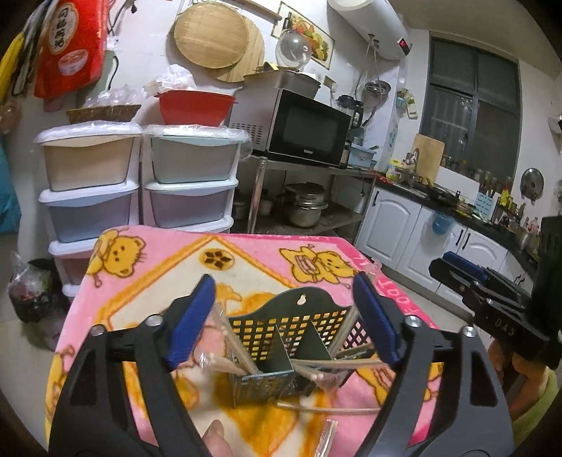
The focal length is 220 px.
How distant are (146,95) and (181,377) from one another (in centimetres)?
79.9

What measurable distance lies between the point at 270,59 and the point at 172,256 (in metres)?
1.118

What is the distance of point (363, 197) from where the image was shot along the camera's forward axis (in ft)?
5.561

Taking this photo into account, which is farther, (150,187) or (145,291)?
(150,187)

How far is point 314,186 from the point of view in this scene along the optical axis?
1293mm

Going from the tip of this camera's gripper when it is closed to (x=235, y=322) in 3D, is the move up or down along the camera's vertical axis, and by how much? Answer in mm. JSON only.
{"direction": "down", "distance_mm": 80}

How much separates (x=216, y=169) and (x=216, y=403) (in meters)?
0.655

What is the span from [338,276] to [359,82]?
178.9 cm

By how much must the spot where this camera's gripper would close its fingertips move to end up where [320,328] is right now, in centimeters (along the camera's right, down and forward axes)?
(5.7, 11.6, 15.2)

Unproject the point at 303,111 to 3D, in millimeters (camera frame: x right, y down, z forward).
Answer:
(92, -448, 777)

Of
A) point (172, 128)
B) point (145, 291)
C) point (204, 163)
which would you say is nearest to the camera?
point (145, 291)

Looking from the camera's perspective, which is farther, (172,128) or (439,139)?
(439,139)

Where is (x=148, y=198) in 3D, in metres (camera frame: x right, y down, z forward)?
(-0.424, -0.083, 0.599)

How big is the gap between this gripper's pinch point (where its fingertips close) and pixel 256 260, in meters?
0.436

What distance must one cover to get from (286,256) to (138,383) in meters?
0.486

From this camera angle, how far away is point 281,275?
0.520m

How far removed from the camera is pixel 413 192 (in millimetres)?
1455

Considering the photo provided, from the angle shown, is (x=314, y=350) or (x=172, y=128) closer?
(x=314, y=350)

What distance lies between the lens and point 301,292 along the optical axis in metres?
0.240

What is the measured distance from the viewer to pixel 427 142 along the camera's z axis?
5.358 feet

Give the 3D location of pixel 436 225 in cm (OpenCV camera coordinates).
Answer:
(110.1, 1.1, 123.9)

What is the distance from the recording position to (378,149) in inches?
70.13

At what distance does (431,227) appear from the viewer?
132.6 centimetres

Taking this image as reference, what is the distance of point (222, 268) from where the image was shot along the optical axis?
490 mm

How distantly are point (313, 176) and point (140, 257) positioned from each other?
1.422m

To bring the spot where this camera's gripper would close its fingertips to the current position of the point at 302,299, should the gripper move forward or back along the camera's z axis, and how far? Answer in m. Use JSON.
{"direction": "forward", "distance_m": 0.114}

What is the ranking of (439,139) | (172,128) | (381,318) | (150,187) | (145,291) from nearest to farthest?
(381,318) < (145,291) < (172,128) < (150,187) < (439,139)
